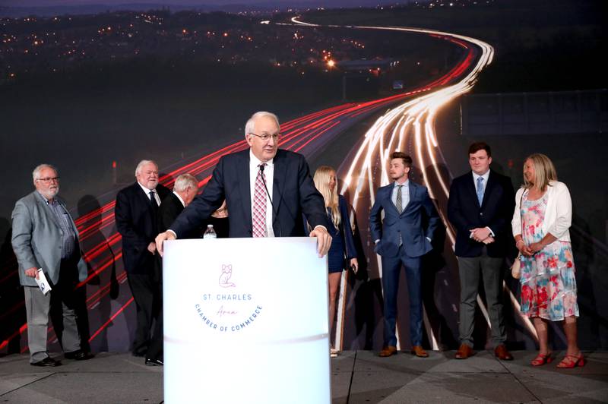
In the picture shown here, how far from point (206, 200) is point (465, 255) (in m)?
3.21

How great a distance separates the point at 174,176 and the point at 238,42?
1.63m

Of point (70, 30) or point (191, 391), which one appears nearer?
point (191, 391)

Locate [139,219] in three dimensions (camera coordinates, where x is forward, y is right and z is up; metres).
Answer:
(6.38, -1.55, -0.16)

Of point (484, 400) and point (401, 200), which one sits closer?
point (484, 400)

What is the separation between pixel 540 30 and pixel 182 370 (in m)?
5.61

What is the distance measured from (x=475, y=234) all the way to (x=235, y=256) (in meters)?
3.60

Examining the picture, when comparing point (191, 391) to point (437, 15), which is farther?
point (437, 15)

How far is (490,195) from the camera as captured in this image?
603 cm

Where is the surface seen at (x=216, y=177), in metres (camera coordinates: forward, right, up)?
(3.61, -0.47, 0.13)

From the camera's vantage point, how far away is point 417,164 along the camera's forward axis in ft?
22.6

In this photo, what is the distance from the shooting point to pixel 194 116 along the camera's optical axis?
7301 millimetres

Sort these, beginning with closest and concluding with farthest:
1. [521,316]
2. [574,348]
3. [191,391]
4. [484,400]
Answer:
[191,391], [484,400], [574,348], [521,316]

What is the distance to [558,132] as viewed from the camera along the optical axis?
6.84 meters

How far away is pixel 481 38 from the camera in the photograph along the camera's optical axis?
702 centimetres

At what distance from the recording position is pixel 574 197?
6637 millimetres

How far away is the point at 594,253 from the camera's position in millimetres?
6539

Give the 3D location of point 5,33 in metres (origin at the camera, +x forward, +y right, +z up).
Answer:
(7.55, -3.33, 1.89)

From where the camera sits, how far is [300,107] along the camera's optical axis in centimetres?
727

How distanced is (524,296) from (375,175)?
1991mm

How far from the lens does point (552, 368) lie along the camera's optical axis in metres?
5.46

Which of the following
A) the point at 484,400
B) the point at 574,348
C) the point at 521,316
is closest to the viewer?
the point at 484,400

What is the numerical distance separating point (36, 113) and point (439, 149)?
174 inches
